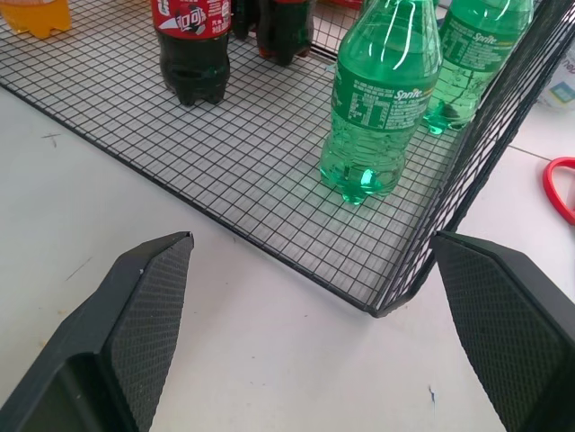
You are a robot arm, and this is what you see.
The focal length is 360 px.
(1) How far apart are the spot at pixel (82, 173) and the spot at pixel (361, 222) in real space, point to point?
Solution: roughly 21.6 cm
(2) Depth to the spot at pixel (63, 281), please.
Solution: Roughly 21.5 cm from the viewpoint.
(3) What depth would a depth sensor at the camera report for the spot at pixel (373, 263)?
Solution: About 25.0 cm from the camera.
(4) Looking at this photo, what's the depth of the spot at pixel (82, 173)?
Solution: Depth: 26.7 cm.
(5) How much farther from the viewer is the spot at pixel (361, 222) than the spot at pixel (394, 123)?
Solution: Depth difference is 4.9 cm.
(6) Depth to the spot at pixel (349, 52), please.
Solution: I'd estimate 20.7 cm.
